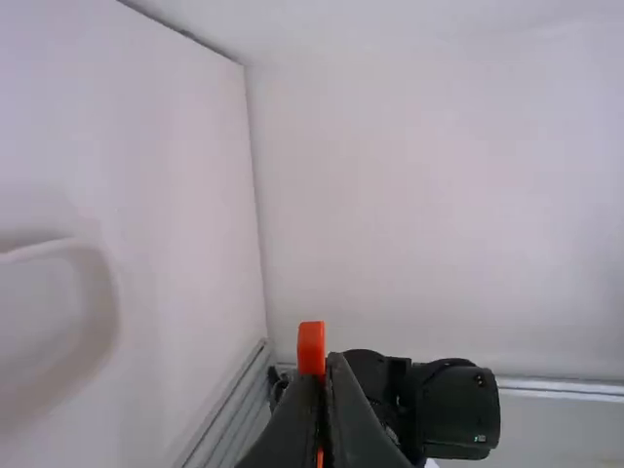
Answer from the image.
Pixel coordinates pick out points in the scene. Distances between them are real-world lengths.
[request] Please determine how far apart point 391,145 and point 37,295 are.
[reply] 727 mm
[request] Figure out whether point 391,145 or point 214,405 is nearer the camera.
[reply] point 214,405
[request] From the camera, how far is point 37,295?
[reply] 366 mm
[request] Depth of point 220,445 from the viewer?
[reply] 682 mm
[request] Point 320,230 and point 482,437: distance?
[reply] 712 mm
